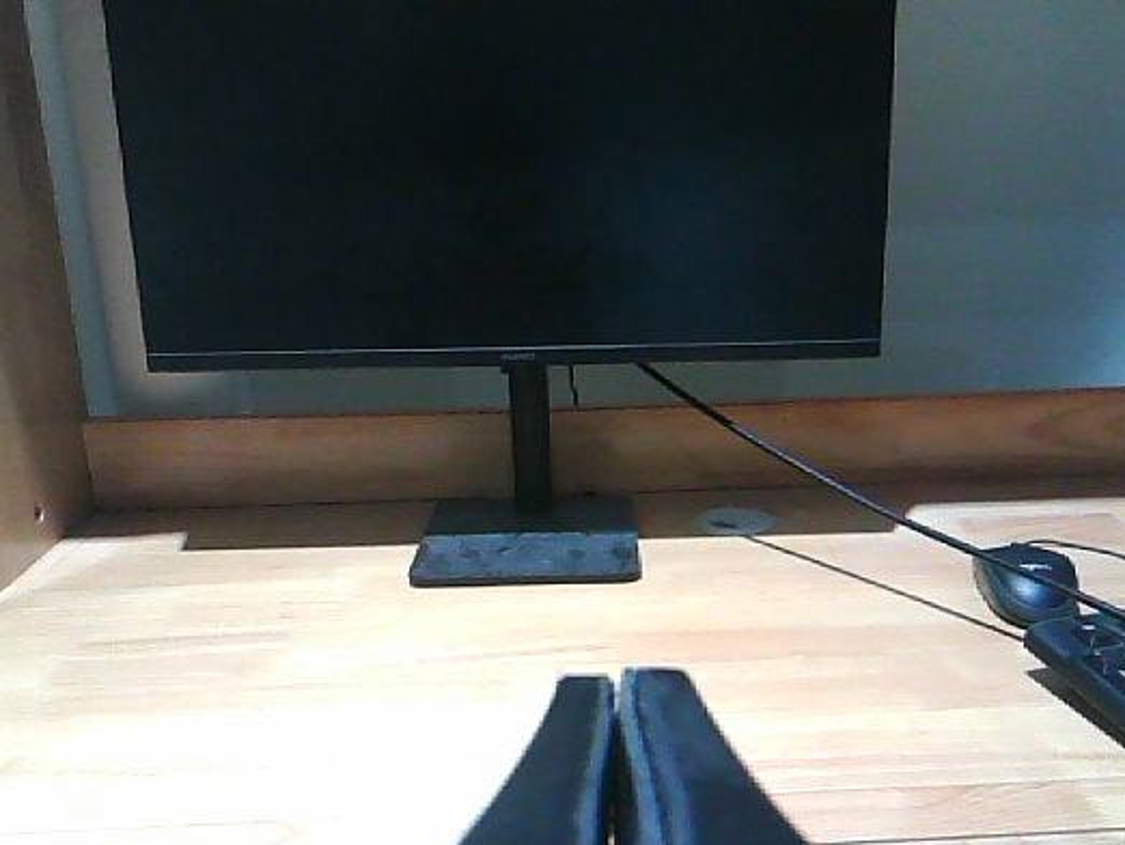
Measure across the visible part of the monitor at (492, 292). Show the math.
Real span ≈ 55.7 cm
Opposite edges: (139, 292), (882, 292)
Apparent span = 882 − 139 = 743 px
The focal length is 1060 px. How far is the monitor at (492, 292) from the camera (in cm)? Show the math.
Distance from the camera = focal length × real span ÷ apparent span = 1060 × 55.7 ÷ 743 = 79.5 cm
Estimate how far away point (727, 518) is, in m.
0.929
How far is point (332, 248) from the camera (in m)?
0.788
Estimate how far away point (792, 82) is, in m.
0.781
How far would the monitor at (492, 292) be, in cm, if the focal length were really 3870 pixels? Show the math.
Distance from the camera = focal length × real span ÷ apparent span = 3870 × 55.7 ÷ 743 = 290.1 cm
